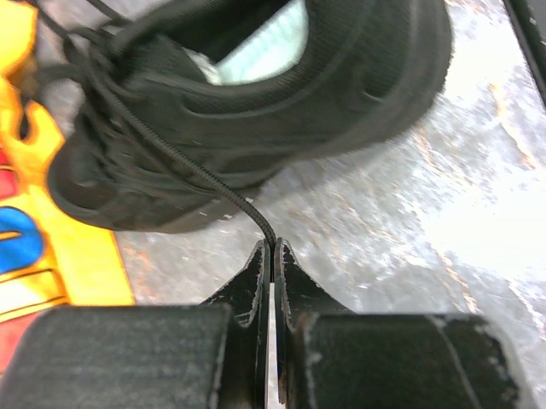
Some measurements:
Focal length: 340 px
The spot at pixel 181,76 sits 5.8 in from the camera.
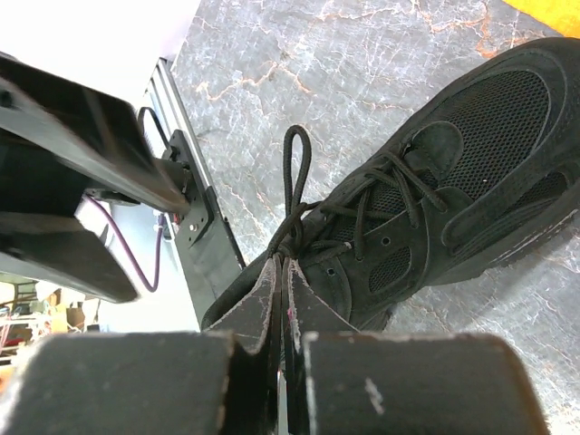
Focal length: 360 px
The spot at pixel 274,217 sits 14.9 in from the camera.
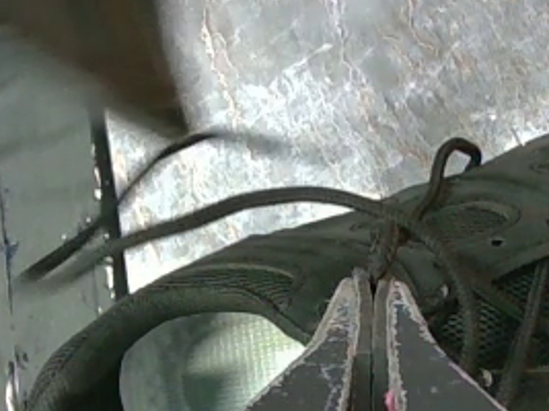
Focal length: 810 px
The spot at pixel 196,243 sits 14.1 in from the camera.
